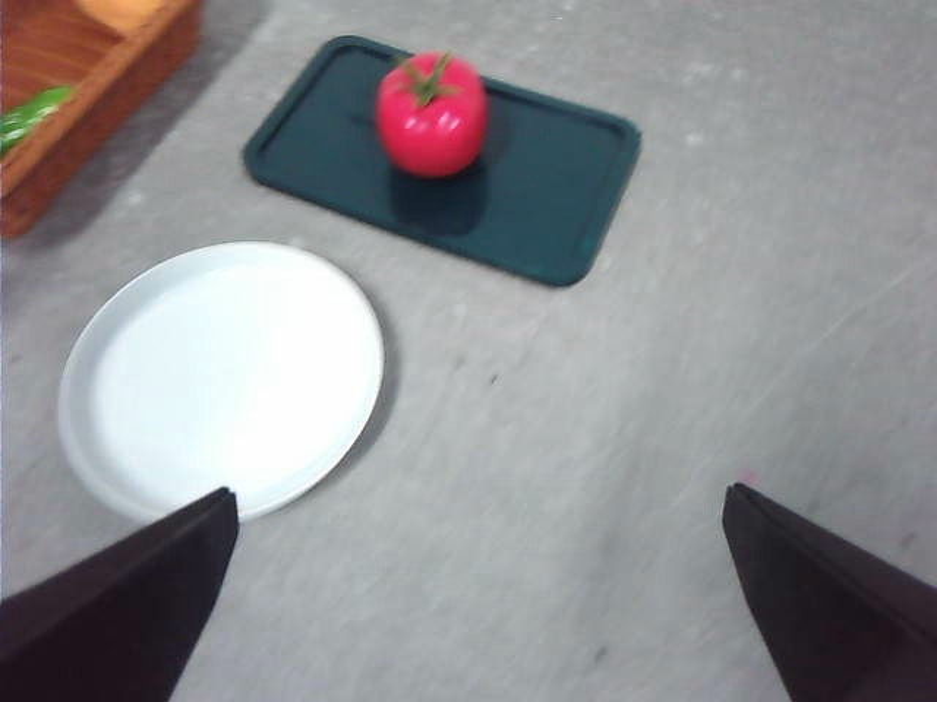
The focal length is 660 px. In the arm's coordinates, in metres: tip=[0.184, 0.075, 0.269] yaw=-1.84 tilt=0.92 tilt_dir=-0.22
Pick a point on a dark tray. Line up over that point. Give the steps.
Dark tray: at (529, 211)
Spot straight below the gripper: (504, 665)
Offset right in the image ~ 0.021 m
Offset up in the image ~ 0.288 m
Image right, in the arm's axes = (cos(yaw), sin(yaw)) = (cos(-1.84), sin(-1.84)) = (-0.266, -0.964)
Image up, in the arm's axes = (-sin(yaw), cos(yaw)) = (0.964, -0.266)
Move = offset right * image right + offset up * image up = 0.021 * (-0.266, -0.964) + 0.288 * (0.964, -0.266) = (0.272, -0.097) m
Target = tip + move = (0.184, 0.075) + (0.272, -0.097) = (0.456, -0.022) m
Length of the move = sqrt(0.272**2 + (-0.097)**2) = 0.289 m
Lined up before the move (within 0.02 m)? 0.289 >= 0.02, so no
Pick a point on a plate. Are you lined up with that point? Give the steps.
Plate: at (229, 372)
Spot straight below the gripper: (504, 665)
Offset right in the image ~ -0.166 m
Offset up in the image ~ 0.159 m
Image right, in the arm's axes = (cos(yaw), sin(yaw)) = (cos(-1.84), sin(-1.84)) = (-0.266, -0.964)
Image up, in the arm's axes = (-sin(yaw), cos(yaw)) = (0.964, -0.266)
Move = offset right * image right + offset up * image up = -0.166 * (-0.266, -0.964) + 0.159 * (0.964, -0.266) = (0.197, 0.118) m
Target = tip + move = (0.184, 0.075) + (0.197, 0.118) = (0.381, 0.193) m
Length of the move = sqrt(0.197**2 + 0.118**2) = 0.230 m
Lined up (within 0.02 m)? 0.230 >= 0.02, so no
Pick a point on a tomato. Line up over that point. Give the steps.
Tomato: at (431, 98)
Spot straight below the gripper: (504, 665)
Offset right in the image ~ -0.042 m
Offset up in the image ~ 0.321 m
Image right, in the arm's axes = (cos(yaw), sin(yaw)) = (cos(-1.84), sin(-1.84)) = (-0.266, -0.964)
Image up, in the arm's axes = (-sin(yaw), cos(yaw)) = (0.964, -0.266)
Move = offset right * image right + offset up * image up = -0.042 * (-0.266, -0.964) + 0.321 * (0.964, -0.266) = (0.321, -0.045) m
Target = tip + move = (0.184, 0.075) + (0.321, -0.045) = (0.505, 0.030) m
Length of the move = sqrt(0.321**2 + (-0.045)**2) = 0.324 m
Lined up before the move (within 0.02 m)? 0.324 >= 0.02, so no
